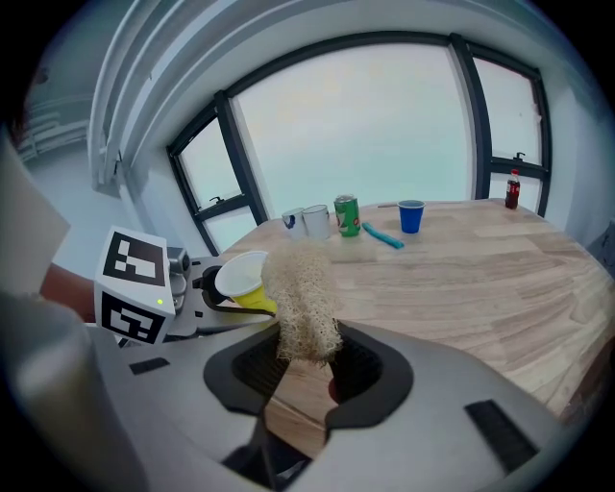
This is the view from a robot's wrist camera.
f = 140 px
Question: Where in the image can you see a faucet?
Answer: faucet not visible

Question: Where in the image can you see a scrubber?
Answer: (302,302)

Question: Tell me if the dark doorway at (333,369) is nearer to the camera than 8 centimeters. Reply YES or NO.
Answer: not in this picture

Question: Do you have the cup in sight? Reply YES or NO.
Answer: YES

